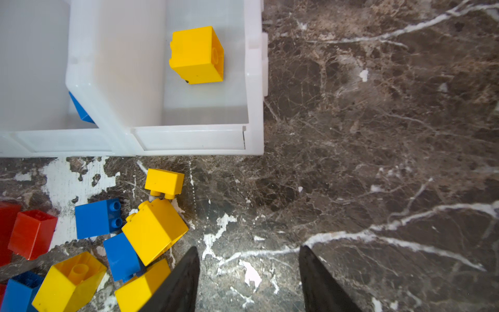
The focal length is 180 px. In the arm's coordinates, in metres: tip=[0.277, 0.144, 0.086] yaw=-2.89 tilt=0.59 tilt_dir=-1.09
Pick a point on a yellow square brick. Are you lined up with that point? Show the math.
Yellow square brick: pixel (163, 181)
Spot straight below the gripper: (258, 220)
Offset right in the image ≈ -0.090 m
Offset up in the image ≈ 0.036 m
Image right, in the arm's axes = (cos(yaw), sin(yaw)) = (cos(-2.89), sin(-2.89)) = (-0.969, -0.249)
Image up, in the arm's axes = (-sin(yaw), cos(yaw)) = (0.249, -0.969)
Move = offset right * image right + offset up * image up = -0.090 * (-0.969, -0.249) + 0.036 * (0.249, -0.969) = (0.096, -0.012) m
Goal = tip + move = (0.277, 0.144) + (0.096, -0.012) = (0.373, 0.132) m
Distance to move = sqrt(0.096^2 + (-0.012)^2) = 0.097 m
Lined up (within 0.02 m)? 0.097 >= 0.02, so no
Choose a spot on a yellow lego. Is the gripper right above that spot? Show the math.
Yellow lego: pixel (196, 61)
Spot straight below the gripper: (258, 220)
Offset right in the image ≈ -0.049 m
Offset up in the image ≈ 0.132 m
Image right, in the arm's axes = (cos(yaw), sin(yaw)) = (cos(-2.89), sin(-2.89)) = (-0.969, -0.249)
Image up, in the arm's axes = (-sin(yaw), cos(yaw)) = (0.249, -0.969)
Move = offset right * image right + offset up * image up = -0.049 * (-0.969, -0.249) + 0.132 * (0.249, -0.969) = (0.080, -0.116) m
Goal = tip + move = (0.277, 0.144) + (0.080, -0.116) = (0.357, 0.028) m
Distance to move = sqrt(0.080^2 + (-0.116)^2) = 0.141 m
Lined up (within 0.02 m)? 0.141 >= 0.02, so no
